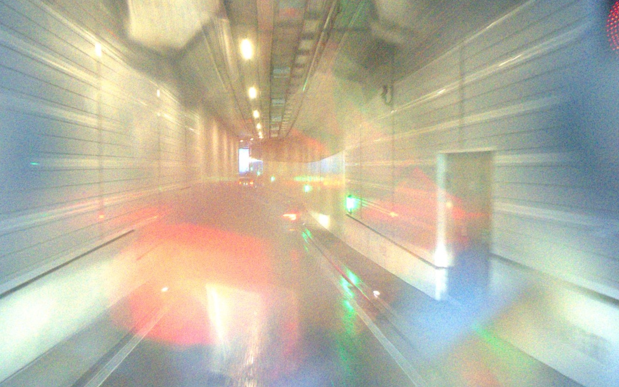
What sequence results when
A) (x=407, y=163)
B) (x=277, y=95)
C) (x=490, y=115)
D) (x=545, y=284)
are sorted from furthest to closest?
1. (x=277, y=95)
2. (x=407, y=163)
3. (x=490, y=115)
4. (x=545, y=284)

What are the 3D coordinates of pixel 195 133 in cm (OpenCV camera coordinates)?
(-351, -177, 2136)

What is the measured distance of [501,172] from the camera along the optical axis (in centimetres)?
806

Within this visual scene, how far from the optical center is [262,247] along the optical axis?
22.9m

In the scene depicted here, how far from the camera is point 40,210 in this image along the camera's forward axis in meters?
6.61

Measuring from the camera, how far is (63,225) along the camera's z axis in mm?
7303

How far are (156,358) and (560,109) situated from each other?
444 centimetres

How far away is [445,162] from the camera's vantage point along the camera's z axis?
10791 millimetres

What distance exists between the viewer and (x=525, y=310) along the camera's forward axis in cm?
730

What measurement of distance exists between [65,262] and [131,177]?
12.3 feet

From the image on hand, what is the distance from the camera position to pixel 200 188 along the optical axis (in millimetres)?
22252

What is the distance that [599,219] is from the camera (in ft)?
18.6

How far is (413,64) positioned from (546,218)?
21.1 ft

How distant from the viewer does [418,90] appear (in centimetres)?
1220

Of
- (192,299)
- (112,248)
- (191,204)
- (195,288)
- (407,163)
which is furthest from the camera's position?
(191,204)

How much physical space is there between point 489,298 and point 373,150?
30.8 ft

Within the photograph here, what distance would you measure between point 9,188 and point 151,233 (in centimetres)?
722

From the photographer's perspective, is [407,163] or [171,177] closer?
[407,163]

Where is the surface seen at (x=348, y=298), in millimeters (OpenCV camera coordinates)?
(638, 1641, 11425)

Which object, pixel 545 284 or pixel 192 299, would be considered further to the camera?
pixel 192 299

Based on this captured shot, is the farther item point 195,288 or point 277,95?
point 277,95

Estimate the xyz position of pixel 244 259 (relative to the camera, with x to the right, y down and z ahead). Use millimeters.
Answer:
(-2141, 2074, 22769)

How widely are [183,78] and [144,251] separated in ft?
24.2
